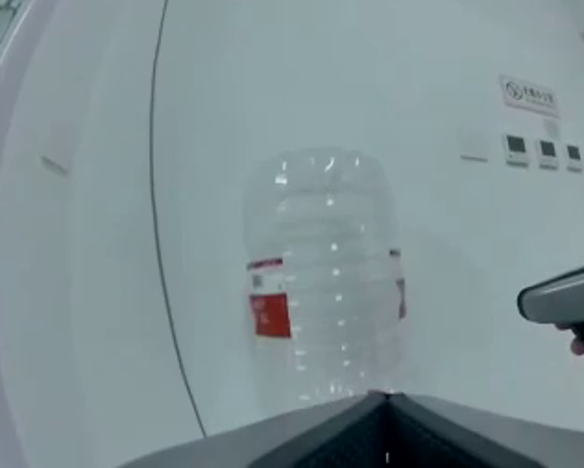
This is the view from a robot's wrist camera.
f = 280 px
Operator: In this picture, how far from the camera is point (185,415)?
Robot: 0.544 m.
Operator: i need the depth for point (344,332)
Robot: 0.345 m.
Operator: If you stretched a string from point (450,108) straight to point (516,250), how long would it be?
Robot: 0.435 m.
Operator: Depth reading at point (570,178)?
Robot: 0.603 m.
Operator: Depth reading at point (278,135)?
Robot: 0.641 m.
Operator: What's the spatial distance between point (278,135) and point (570,178)?
Robot: 0.900 m.
Operator: Estimate depth: point (516,250).
Robot: 0.578 m.
Operator: Estimate depth: point (442,141).
Robot: 0.631 m.
